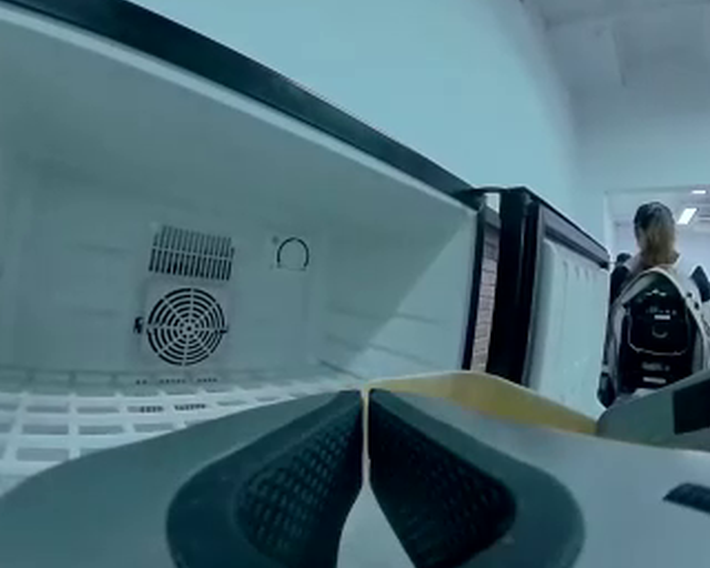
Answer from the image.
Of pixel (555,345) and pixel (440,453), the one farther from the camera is pixel (555,345).
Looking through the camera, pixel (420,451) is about 8.9 cm away.
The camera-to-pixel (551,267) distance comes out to 30.7 cm.
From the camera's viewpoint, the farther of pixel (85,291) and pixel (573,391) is pixel (573,391).
